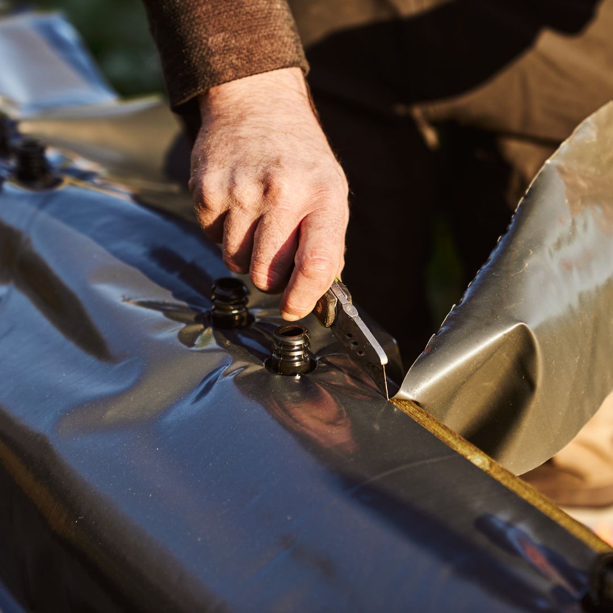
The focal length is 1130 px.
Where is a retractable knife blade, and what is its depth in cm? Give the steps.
Pixel: (353, 332)
Edge pixels: (326, 292), (389, 398)
Apparent span = sqrt((389 - 326)^2 + (398 - 292)^2) = 123 px
Actual span: about 6.5 cm
Depth = focal length * actual span / apparent span = 1130 * 6.5 / 123 = 59.7 cm
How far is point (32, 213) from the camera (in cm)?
73.9
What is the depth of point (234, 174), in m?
0.63
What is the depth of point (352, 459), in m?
0.53
